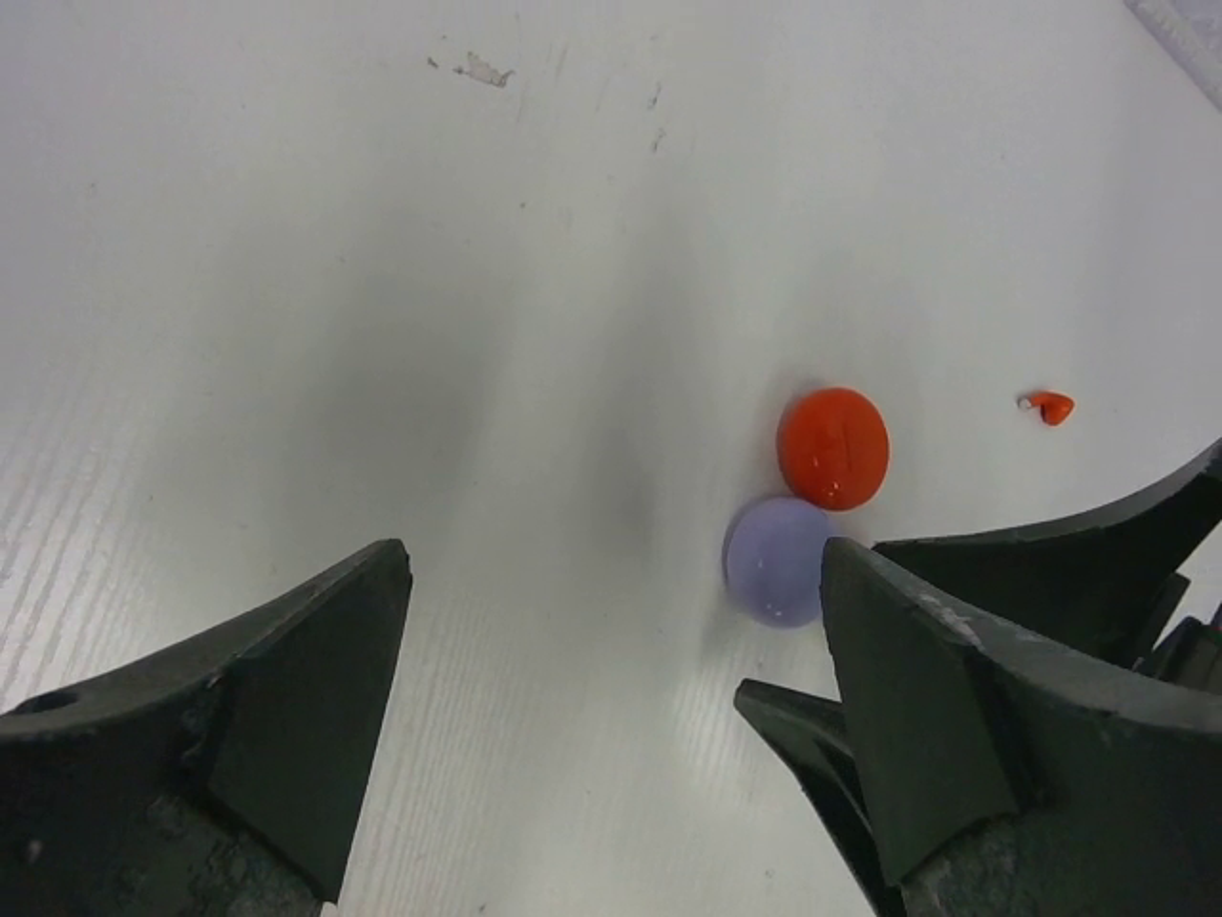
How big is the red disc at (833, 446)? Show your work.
Physical size ~ 4.7 cm
Opposite edges: (833, 388), (833, 509)
Apparent size = 509 - 388 = 121 px
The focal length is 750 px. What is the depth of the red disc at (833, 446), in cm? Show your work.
Distance = focal length * physical size / apparent size = 750 * 4.7 / 121 = 29.1 cm
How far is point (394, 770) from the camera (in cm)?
21.9
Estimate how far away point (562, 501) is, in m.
0.249
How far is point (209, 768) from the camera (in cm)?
7.6
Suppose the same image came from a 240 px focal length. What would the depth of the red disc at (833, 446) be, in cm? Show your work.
Distance = focal length * physical size / apparent size = 240 * 4.7 / 121 = 9.3 cm
